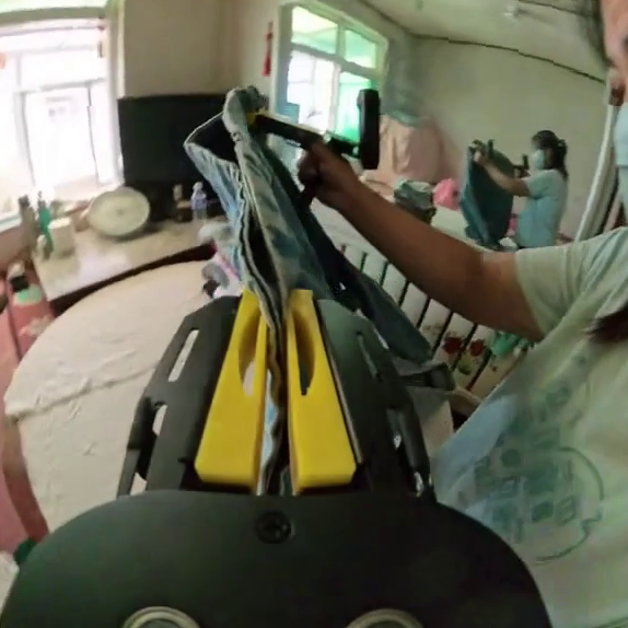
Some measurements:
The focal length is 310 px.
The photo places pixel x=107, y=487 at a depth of 52.6 centimetres.
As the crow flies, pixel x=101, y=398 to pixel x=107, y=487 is 26.6 centimetres.
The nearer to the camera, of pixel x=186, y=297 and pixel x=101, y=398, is pixel x=101, y=398.
